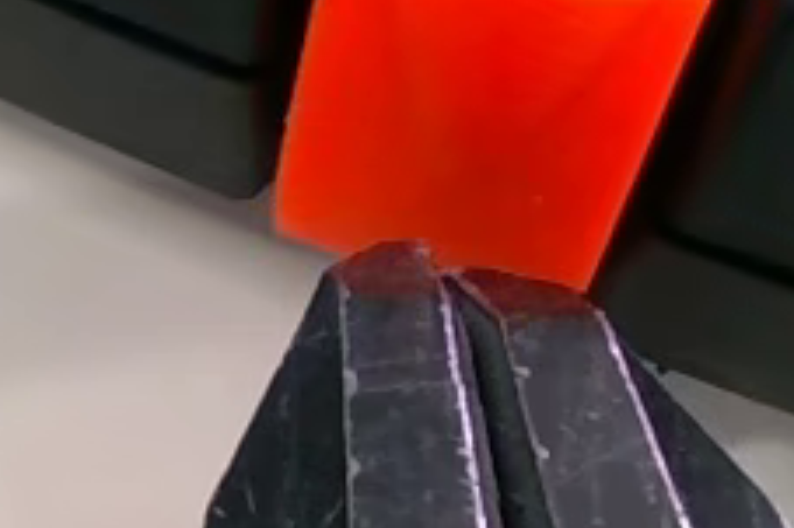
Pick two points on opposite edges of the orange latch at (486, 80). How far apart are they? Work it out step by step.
Physical size ≈ 2.8 cm
Edges: (311, 21), (652, 137)
Size in the image = sqrt((652 - 311)^2 + (137 - 21)^2) = 360 px
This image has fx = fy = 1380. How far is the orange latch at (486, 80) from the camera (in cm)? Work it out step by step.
Depth = focal length * physical size / size in the image = 1380 * 2.8 / 360 = 10.7 cm
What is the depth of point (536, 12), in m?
0.10
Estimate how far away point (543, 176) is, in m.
0.11
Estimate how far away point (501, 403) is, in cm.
7.6
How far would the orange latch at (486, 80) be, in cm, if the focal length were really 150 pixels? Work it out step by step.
Depth = focal length * physical size / size in the image = 150 * 2.8 / 360 = 1.2 cm
